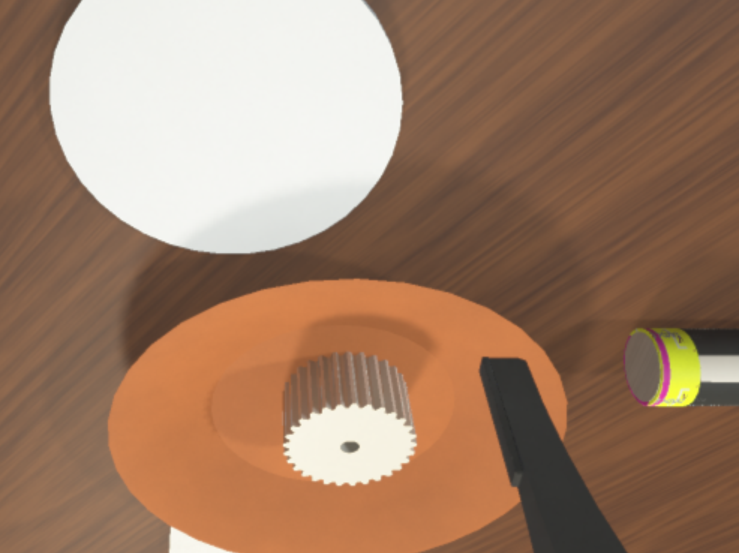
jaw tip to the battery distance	17.8 cm
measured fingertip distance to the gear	11.0 cm
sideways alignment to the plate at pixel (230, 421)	left by 1.0 cm
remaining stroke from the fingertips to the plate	8.1 cm
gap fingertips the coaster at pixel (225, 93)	8.1 cm
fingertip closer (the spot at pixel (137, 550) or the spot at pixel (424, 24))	the spot at pixel (424, 24)
